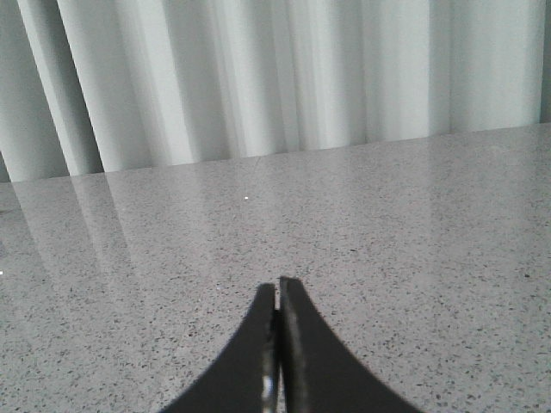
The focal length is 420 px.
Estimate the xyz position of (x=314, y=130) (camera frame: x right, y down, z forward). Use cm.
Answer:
(6.9, -10.9, 70.0)

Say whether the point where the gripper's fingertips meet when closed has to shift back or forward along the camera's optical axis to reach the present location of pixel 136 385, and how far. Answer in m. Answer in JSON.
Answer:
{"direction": "forward", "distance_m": 0.130}

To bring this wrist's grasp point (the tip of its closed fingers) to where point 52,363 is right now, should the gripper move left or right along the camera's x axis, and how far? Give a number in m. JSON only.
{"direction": "left", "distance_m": 0.145}

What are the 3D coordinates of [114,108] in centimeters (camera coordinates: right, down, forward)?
(-26.8, -14.8, 72.0)

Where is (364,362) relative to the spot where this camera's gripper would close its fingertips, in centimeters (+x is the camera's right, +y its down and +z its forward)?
(4.9, 6.1, 12.3)

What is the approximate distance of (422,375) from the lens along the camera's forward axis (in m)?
0.225

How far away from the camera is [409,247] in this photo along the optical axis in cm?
35.3

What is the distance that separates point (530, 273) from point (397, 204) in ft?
0.522

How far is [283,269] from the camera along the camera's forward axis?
1.134 ft

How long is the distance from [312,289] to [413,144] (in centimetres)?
40.6

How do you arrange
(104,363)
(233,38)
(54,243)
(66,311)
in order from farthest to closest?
(233,38)
(54,243)
(66,311)
(104,363)

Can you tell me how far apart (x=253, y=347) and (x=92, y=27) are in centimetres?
72.2

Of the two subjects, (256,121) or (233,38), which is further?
(256,121)

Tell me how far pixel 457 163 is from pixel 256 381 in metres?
0.527

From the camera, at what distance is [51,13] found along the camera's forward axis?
0.683 m

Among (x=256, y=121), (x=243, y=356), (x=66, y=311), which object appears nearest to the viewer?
(x=243, y=356)

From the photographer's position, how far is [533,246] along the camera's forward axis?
12.94 inches

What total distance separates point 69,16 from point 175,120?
0.219m

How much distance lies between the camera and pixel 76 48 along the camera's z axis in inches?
26.62

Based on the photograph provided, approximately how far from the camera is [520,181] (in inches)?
17.77

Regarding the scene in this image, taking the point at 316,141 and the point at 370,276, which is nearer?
the point at 370,276

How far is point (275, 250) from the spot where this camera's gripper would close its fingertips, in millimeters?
262

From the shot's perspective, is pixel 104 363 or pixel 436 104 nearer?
pixel 104 363

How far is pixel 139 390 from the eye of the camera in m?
0.243

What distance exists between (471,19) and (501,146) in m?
0.204

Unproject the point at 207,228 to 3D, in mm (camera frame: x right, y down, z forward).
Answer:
(-69, 34, 447)

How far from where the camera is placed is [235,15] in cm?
63.2
